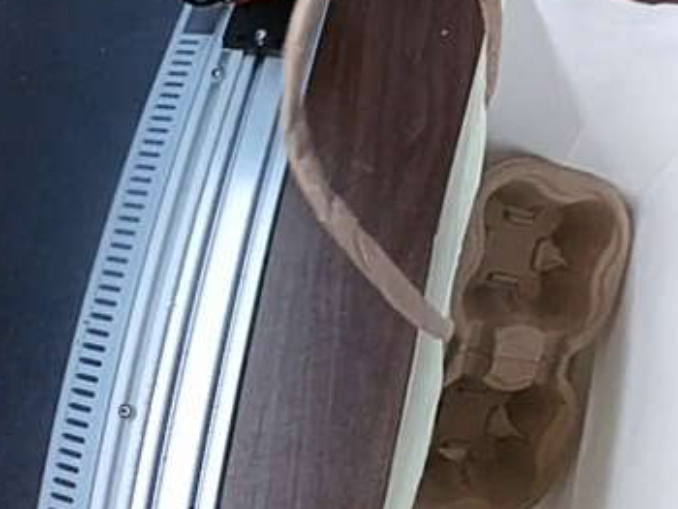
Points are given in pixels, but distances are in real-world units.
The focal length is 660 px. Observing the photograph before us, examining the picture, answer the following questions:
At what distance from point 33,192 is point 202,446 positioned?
0.245m

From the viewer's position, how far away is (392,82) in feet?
1.676

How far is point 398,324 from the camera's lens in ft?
1.453

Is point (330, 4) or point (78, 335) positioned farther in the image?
point (330, 4)

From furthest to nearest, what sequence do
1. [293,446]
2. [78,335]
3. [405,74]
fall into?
[405,74] → [78,335] → [293,446]

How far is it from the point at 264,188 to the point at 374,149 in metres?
0.087

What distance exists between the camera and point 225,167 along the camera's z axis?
0.490 meters

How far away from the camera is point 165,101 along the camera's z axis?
1.687 ft

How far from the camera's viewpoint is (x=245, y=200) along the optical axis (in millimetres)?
479

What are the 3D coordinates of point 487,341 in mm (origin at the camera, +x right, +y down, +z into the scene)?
(79, 47, 346)

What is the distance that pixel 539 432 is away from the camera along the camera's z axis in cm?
36.8

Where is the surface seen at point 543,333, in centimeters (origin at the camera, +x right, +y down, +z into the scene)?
(10.9, 4.3, 33.9)

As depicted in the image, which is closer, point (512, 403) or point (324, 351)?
point (512, 403)

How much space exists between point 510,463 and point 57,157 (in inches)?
16.20

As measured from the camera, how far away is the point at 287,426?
423 millimetres

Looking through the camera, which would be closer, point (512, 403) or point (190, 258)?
point (512, 403)

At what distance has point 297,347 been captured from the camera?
17.36 inches

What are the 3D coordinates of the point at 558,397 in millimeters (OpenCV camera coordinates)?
(125, 83, 357)

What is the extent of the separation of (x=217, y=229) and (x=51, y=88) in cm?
21.5

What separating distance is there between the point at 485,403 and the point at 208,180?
25.8 centimetres

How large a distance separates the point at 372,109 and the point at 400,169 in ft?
0.185

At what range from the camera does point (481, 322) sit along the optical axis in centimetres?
34.5

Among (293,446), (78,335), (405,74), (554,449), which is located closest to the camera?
(554,449)
